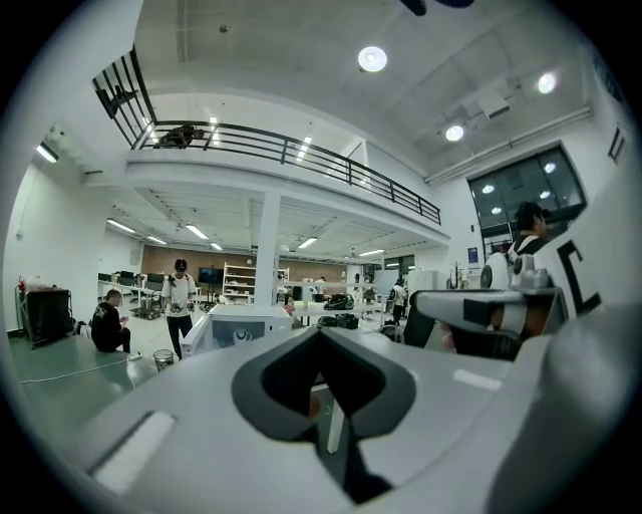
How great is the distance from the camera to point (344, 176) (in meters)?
2.75

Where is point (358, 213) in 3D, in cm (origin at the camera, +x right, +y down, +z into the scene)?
(65.6, -73.2, 243.4)

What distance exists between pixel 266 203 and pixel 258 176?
1.374 ft

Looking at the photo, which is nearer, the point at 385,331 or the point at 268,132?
the point at 385,331

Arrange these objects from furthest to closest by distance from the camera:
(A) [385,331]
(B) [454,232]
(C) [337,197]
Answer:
(B) [454,232] > (C) [337,197] > (A) [385,331]

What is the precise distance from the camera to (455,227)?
150.72 inches

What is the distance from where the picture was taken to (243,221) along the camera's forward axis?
3.51 metres

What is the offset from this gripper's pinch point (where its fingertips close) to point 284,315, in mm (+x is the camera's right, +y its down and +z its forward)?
(-198, 268, 677)

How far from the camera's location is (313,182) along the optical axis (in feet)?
6.70

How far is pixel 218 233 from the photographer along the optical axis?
446.0cm

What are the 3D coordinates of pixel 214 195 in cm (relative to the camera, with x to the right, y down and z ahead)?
(-185.9, -109.6, 226.4)

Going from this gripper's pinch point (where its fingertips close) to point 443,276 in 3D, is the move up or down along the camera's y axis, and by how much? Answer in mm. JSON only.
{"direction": "down", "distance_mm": 581}

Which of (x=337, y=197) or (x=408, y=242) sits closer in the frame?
(x=337, y=197)

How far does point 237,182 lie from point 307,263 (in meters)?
5.26

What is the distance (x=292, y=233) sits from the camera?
4.35m

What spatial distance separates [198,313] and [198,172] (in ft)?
15.59

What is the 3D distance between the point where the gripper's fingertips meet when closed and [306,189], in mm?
2241

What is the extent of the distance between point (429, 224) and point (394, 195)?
1247 millimetres

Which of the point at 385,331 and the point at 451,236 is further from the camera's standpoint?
the point at 451,236

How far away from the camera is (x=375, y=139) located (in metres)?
3.19

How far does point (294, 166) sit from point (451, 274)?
199.34 inches

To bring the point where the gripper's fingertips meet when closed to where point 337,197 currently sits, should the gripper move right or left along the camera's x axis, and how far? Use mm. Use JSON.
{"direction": "right", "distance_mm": 280}

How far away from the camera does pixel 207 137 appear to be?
1.73 metres

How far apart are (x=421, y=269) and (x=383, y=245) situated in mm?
1657

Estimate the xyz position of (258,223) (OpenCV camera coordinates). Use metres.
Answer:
(-1.556, -0.862, 3.671)

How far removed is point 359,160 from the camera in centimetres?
352.3

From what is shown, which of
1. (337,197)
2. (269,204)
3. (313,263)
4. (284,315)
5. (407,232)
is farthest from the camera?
(313,263)
